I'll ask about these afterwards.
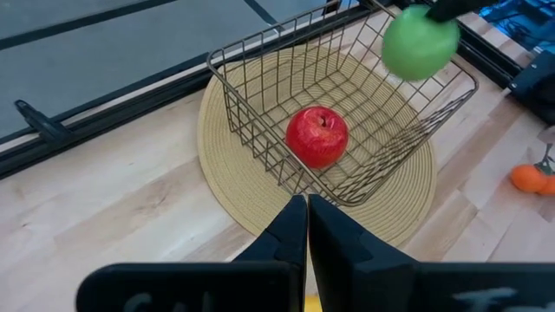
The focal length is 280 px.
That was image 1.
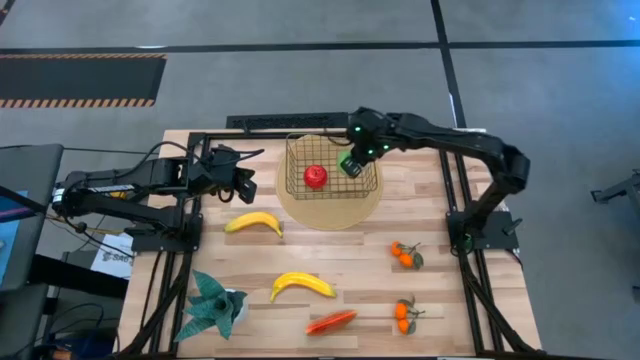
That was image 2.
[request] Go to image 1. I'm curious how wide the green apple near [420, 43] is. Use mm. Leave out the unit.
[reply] 76
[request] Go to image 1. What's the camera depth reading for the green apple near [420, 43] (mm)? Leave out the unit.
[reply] 290
